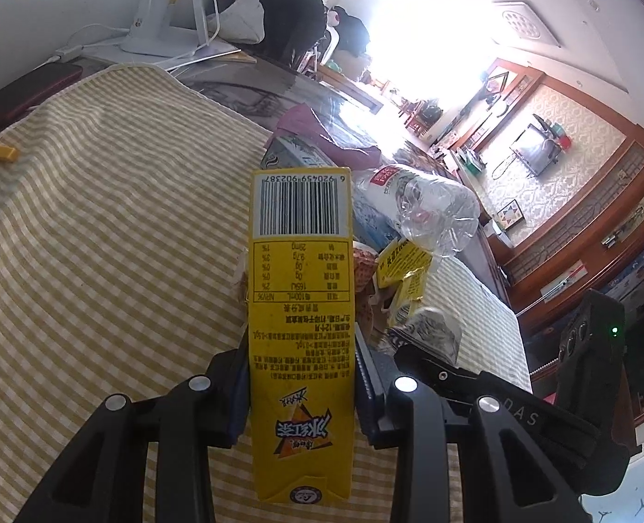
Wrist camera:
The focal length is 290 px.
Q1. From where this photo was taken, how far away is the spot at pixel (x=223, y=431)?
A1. That's 0.06 meters.

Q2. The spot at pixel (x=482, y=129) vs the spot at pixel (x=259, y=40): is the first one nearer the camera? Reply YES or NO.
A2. NO

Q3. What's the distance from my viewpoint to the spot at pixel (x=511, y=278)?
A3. Around 2.48 meters.

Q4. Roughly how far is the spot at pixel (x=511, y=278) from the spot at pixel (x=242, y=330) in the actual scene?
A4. About 3.06 meters, straight-line.

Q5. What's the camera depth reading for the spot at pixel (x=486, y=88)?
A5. Roughly 3.80 meters.

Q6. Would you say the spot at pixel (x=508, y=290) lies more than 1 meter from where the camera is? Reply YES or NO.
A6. YES

